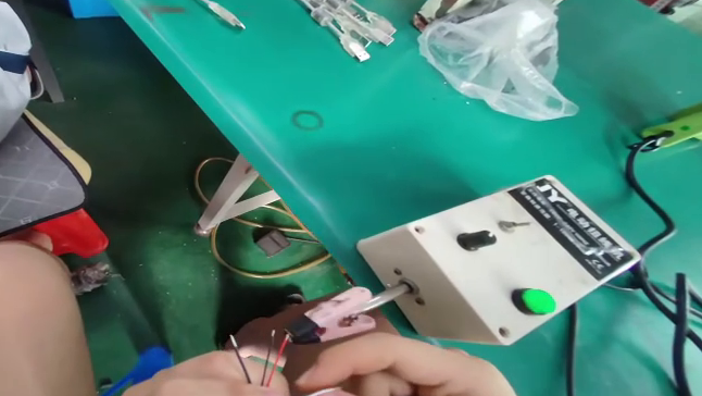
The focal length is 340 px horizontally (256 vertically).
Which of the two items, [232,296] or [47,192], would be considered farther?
[232,296]

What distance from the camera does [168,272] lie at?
2.842 ft

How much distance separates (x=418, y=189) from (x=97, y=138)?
1101 millimetres

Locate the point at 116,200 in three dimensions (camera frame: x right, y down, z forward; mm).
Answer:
(-727, 17, 919)

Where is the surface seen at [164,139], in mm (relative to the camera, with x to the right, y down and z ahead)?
(-621, -263, 1020)

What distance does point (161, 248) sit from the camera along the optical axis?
0.896m

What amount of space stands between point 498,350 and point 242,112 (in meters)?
0.307

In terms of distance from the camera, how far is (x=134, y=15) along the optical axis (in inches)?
11.28

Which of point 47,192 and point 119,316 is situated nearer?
point 47,192

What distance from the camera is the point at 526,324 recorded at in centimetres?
22.1

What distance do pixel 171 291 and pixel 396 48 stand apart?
2.919ft

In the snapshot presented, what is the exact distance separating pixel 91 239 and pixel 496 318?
941 mm

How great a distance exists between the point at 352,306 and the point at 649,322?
308 millimetres

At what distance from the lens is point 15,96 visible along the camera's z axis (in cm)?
33.2

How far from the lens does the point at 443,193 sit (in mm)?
351

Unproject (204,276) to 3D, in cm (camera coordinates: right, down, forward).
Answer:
(-40.8, 29.8, 90.5)

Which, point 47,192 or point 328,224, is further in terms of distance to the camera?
point 47,192

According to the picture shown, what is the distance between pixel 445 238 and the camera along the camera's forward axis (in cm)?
22.8

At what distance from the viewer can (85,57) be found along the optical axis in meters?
0.953

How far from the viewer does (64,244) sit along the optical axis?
0.681 meters

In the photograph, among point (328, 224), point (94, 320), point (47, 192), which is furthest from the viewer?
point (94, 320)

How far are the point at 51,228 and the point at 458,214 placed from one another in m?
0.836

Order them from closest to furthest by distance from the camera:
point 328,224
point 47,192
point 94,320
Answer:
1. point 328,224
2. point 47,192
3. point 94,320
